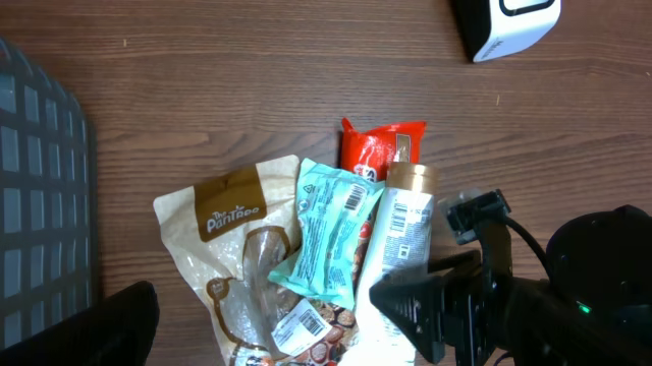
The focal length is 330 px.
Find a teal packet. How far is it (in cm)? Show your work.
Pixel: (338, 196)
Opposite edges: (309, 297), (346, 170)
Size in pixels = √((346 − 309)² + (297 − 170)²) = 132 px
Real size ≈ 12.5 cm
Distance from the camera = focal length × real size ÷ size in pixels = 330 × 12.5 ÷ 132 = 31.2 cm
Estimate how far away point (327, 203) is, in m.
0.31
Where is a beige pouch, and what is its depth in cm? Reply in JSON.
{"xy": [227, 218], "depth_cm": 31.8}
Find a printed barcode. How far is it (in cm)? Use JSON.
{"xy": [309, 319], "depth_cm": 30.9}
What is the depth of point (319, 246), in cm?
30.5
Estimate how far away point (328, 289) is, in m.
0.30
